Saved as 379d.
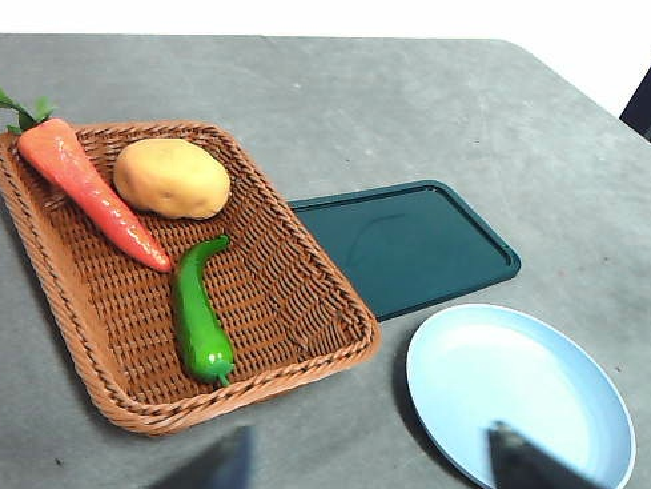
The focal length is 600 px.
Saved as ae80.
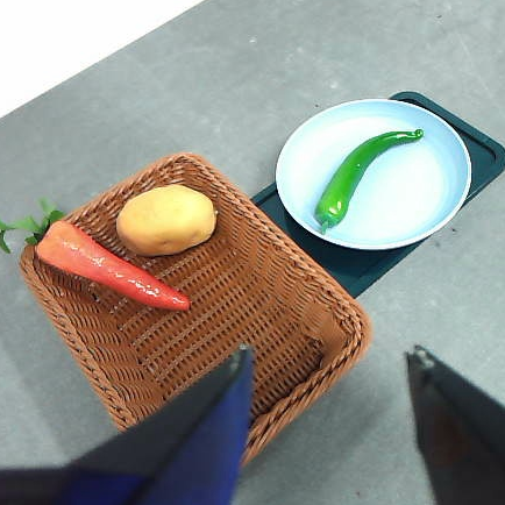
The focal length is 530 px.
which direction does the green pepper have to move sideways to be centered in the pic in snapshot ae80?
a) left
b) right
a)
